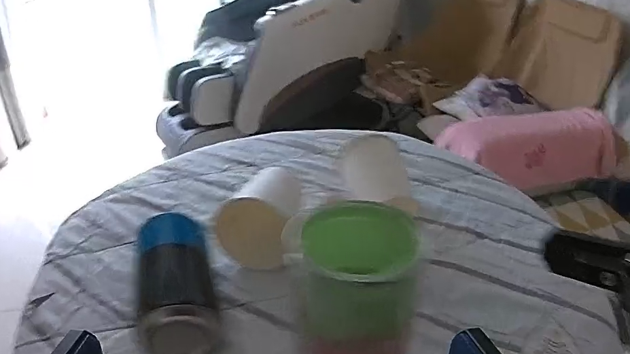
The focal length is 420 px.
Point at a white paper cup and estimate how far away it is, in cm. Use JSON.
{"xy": [370, 161], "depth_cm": 39.8}
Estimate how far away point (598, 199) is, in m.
0.943
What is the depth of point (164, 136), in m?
2.037
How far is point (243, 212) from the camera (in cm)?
34.3
